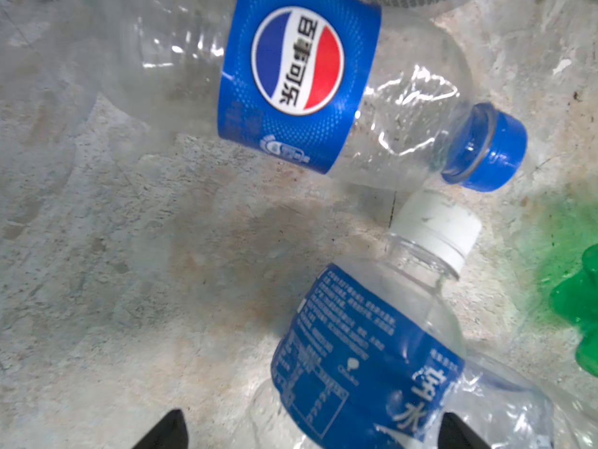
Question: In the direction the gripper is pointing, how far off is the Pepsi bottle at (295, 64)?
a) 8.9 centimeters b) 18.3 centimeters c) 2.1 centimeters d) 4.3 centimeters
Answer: d)

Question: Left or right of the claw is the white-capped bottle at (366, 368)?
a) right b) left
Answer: a)

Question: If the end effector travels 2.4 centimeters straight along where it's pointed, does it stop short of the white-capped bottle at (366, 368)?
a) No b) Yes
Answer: a)

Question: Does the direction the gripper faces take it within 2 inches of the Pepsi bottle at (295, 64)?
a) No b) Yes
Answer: a)

